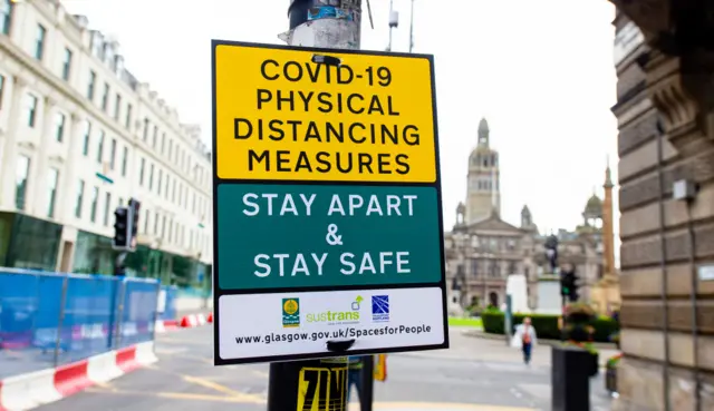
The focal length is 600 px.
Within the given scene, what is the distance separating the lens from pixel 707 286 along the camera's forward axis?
8102 mm

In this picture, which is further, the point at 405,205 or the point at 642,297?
the point at 642,297

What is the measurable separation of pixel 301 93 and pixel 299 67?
115 mm

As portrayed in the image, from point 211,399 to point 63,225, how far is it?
73.6 ft

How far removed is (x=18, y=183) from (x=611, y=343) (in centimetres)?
2968

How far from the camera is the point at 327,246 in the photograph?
2.29 meters

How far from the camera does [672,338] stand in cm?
888

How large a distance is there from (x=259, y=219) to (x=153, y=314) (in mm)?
16506

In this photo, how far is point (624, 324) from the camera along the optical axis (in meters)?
10.5

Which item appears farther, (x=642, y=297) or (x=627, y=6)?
(x=642, y=297)

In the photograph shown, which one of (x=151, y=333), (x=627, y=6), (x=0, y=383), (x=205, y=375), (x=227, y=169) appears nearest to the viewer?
(x=227, y=169)

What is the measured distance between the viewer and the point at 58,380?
11.1 m

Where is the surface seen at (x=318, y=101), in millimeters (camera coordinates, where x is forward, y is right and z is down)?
(2428, -155, -419)

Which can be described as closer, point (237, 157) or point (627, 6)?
point (237, 157)

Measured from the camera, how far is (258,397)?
11.6 meters

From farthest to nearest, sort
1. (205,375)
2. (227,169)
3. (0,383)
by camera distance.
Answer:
(205,375) > (0,383) > (227,169)

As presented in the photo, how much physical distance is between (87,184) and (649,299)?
99.5 feet

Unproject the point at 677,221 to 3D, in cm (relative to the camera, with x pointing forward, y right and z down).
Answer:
(892, 476, 23)

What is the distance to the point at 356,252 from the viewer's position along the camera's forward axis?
2326 millimetres

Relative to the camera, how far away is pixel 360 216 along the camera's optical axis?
2.36m

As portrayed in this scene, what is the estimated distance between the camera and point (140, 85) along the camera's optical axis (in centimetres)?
4006

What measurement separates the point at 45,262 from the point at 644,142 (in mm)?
27259

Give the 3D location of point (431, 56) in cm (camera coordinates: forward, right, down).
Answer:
(262, 32, -65)
